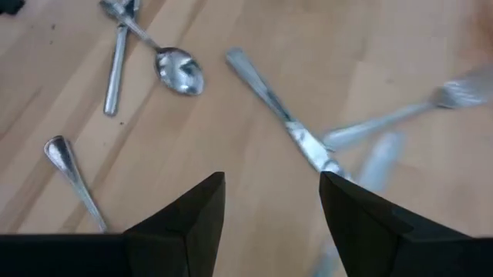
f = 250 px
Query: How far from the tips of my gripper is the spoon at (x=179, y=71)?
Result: 191 mm
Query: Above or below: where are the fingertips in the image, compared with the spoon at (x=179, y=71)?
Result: below
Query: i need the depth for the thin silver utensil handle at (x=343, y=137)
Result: 232 mm
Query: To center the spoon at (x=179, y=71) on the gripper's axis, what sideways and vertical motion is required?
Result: 82 mm to the left; 32 mm up
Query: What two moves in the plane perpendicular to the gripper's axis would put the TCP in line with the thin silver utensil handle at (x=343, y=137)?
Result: 78 mm to the right; 23 mm down
